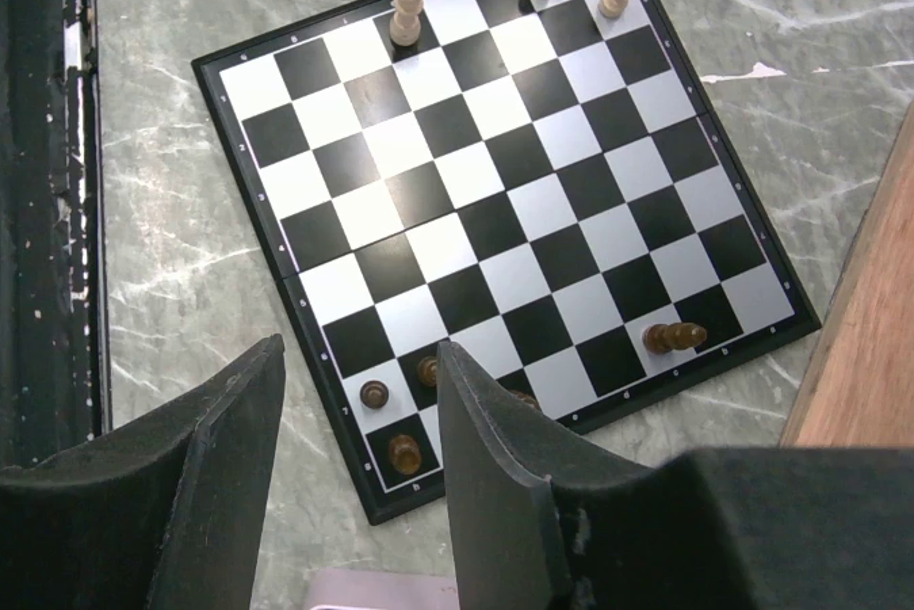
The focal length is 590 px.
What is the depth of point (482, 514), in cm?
7.8
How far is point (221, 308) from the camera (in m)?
0.341
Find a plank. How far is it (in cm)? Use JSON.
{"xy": [874, 378], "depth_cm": 33.4}
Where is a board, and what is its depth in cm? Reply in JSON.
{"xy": [498, 197], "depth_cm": 33.8}
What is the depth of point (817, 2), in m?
0.381
